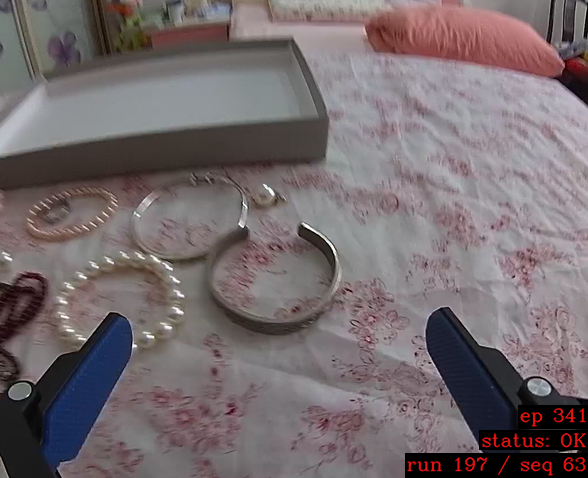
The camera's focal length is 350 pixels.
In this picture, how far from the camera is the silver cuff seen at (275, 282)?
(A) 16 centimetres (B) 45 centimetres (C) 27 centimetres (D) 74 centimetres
(A) 16 centimetres
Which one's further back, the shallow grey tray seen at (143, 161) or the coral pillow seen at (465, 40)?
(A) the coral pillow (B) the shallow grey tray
(A) the coral pillow
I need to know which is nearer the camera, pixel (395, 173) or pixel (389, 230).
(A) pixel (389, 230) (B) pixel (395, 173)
(A) pixel (389, 230)
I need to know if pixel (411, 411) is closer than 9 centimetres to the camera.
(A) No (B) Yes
(A) No
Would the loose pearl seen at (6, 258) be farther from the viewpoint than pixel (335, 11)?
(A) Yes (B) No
(B) No
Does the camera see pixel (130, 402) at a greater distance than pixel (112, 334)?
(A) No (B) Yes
(B) Yes
